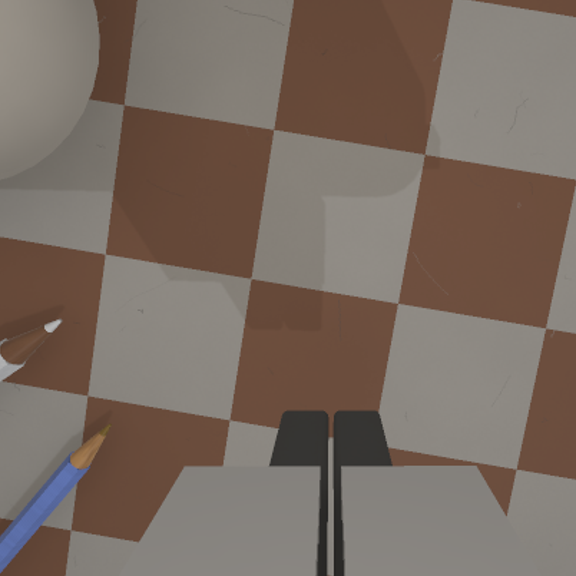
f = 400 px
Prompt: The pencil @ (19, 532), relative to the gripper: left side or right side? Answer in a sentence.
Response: The lateral correction needed for the pencil @ (19, 532) is to the left.

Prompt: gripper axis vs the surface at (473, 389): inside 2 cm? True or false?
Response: False.

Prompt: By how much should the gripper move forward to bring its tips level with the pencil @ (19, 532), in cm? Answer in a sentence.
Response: The remaining forward travel before the fingers are even with the pencil @ (19, 532) is 3.1 cm.

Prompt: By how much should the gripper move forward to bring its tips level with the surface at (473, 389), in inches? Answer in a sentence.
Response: Along the tool axis, the surface at (473, 389) sits beyond the tool tip by 1.3 in.

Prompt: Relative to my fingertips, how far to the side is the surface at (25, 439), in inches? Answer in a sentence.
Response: Seen from the wrist camera, the surface at (25, 439) is offset from the fingertips by 3.7 in left.

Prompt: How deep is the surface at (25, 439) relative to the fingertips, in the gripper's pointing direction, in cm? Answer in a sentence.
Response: The remaining forward travel before the fingers are even with the surface at (25, 439) is 3.7 cm.

